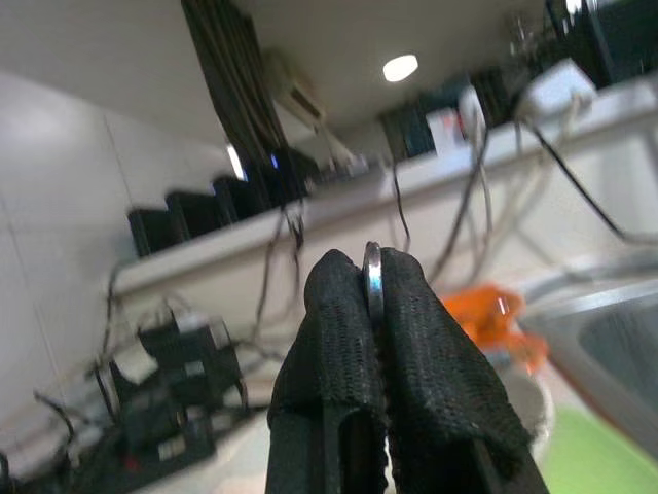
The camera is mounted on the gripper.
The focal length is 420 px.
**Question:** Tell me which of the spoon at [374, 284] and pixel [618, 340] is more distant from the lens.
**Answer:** pixel [618, 340]

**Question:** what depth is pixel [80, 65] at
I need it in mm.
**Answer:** 894 mm

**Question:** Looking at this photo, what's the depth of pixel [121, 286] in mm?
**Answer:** 749 mm

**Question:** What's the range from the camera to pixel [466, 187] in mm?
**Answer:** 602 mm

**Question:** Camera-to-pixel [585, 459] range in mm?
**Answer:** 221 mm

